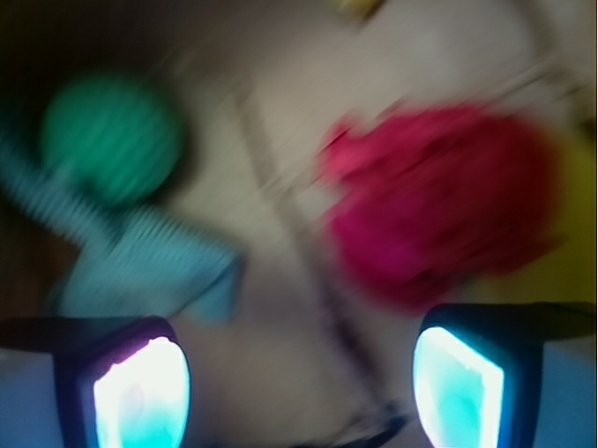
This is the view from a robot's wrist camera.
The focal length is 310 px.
Prompt: What is the distance between the blue cloth at (141, 267) and the green ball at (109, 137), measured point to point?
Response: 4.3 cm

Prompt: Can you estimate how wide the green ball actually is?
Response: 4.3 cm

Prompt: What depth does the camera see the green ball at?
Response: 9.2 cm

